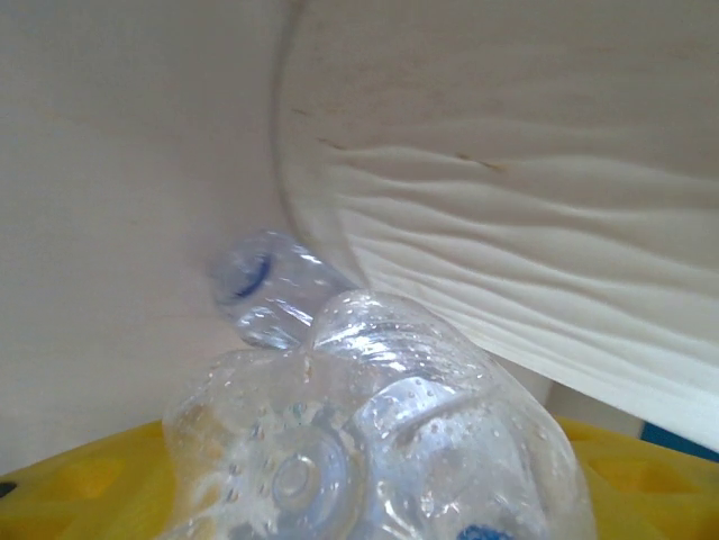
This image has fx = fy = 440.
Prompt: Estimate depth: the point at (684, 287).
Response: 0.11 m

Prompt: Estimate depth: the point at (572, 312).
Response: 0.14 m

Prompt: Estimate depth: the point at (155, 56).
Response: 0.17 m

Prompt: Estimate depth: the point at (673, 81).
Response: 0.10 m

